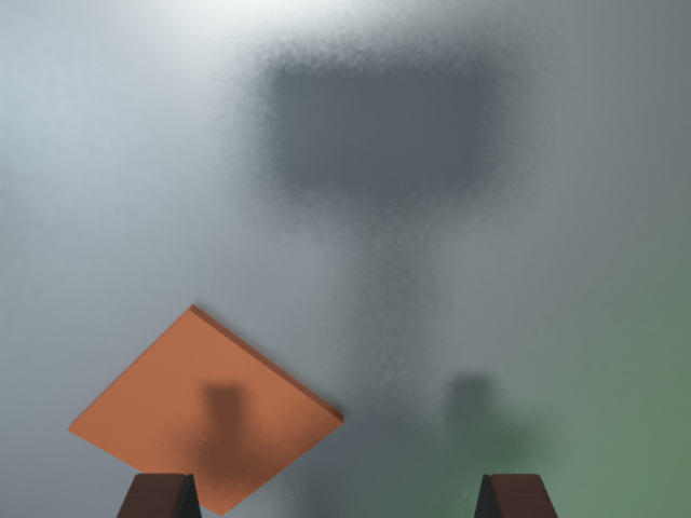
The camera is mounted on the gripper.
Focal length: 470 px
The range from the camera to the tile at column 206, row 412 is 16.2 cm.
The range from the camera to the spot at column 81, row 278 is 14.2 cm.
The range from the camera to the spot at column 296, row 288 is 14.7 cm.
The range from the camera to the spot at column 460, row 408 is 17.2 cm.
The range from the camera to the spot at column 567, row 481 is 19.2 cm.
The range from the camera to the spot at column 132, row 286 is 14.4 cm.
